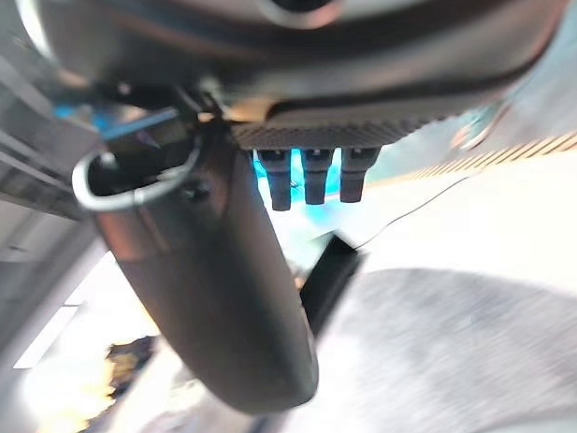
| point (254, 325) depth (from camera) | 6.8 cm |
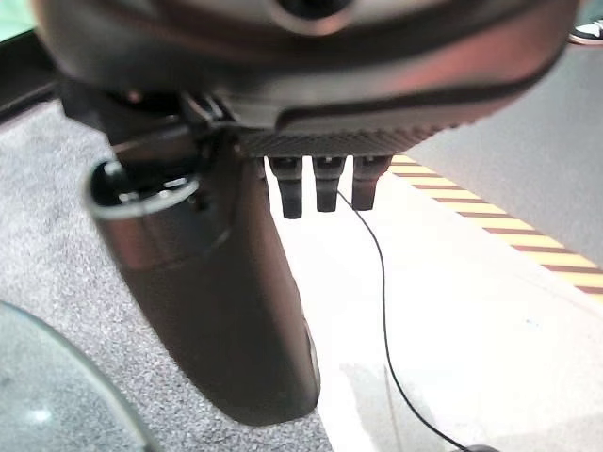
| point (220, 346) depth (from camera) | 7.0 cm |
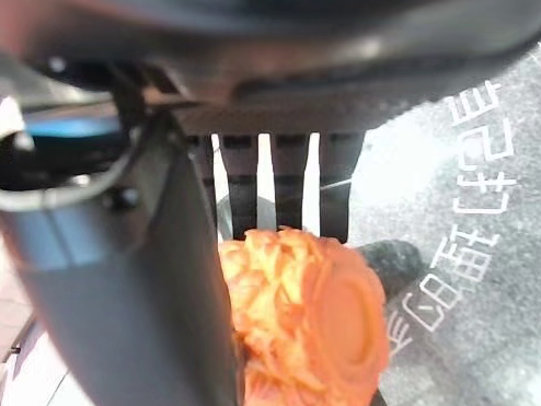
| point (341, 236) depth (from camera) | 12.2 cm |
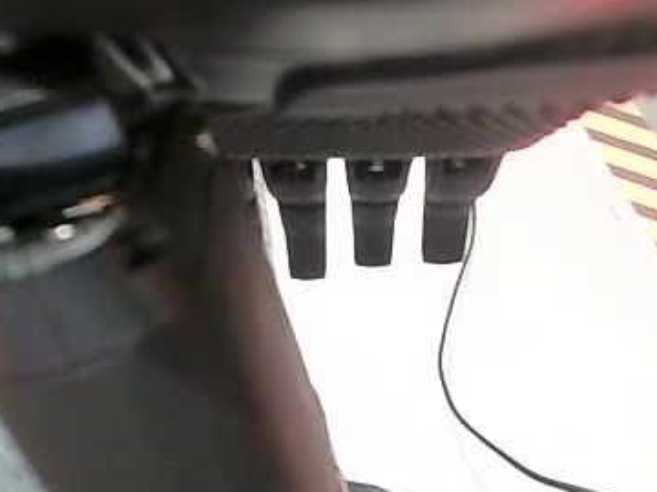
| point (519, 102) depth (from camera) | 6.1 cm |
